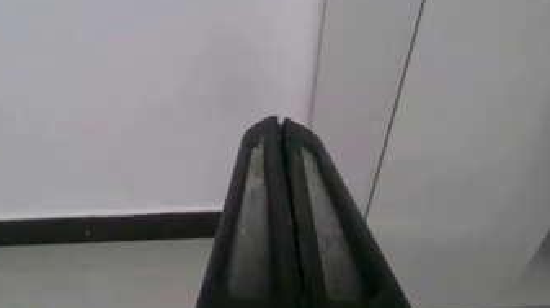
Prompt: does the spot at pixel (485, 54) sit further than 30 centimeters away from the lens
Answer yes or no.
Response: Yes.

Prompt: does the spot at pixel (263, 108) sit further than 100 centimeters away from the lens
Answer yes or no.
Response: No.

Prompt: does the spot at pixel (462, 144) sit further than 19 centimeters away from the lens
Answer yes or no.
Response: Yes.

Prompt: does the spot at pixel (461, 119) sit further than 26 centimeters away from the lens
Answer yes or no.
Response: Yes.

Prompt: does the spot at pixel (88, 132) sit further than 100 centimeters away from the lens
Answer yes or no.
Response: No.

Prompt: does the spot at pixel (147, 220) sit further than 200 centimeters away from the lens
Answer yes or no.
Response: No.

